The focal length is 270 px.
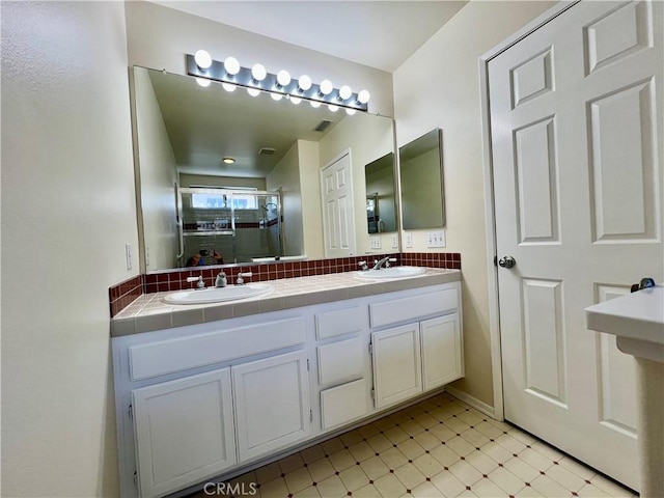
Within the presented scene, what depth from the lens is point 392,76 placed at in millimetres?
2295

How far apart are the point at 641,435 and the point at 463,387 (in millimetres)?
1521

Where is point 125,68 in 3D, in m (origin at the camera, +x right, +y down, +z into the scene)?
(-1.05, -0.92, 1.39)

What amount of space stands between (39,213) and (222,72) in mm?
1518

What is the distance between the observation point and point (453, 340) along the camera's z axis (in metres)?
1.76

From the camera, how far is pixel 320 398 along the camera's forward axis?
1.34 m

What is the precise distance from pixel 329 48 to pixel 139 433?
7.94 feet

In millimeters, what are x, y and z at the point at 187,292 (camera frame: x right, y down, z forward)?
(-767, 228, 1450)

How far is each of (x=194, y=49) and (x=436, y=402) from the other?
2732 millimetres

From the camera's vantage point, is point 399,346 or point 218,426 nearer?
point 218,426

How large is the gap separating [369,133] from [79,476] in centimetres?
235

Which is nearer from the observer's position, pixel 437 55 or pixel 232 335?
pixel 232 335

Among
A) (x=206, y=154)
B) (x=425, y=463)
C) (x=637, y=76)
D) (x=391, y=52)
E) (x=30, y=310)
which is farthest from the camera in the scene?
(x=391, y=52)

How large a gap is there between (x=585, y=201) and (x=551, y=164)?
9.4 inches

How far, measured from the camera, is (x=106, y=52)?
1097mm

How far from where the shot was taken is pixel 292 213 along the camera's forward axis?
1897mm

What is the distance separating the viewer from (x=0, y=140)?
46cm

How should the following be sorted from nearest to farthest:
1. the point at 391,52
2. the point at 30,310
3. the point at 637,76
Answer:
1. the point at 30,310
2. the point at 637,76
3. the point at 391,52

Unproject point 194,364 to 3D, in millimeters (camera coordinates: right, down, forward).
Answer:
(-544, 458, 1083)

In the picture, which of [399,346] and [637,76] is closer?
[637,76]

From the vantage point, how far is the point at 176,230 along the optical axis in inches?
63.9

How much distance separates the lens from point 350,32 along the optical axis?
1820mm

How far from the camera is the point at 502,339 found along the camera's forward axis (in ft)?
5.18
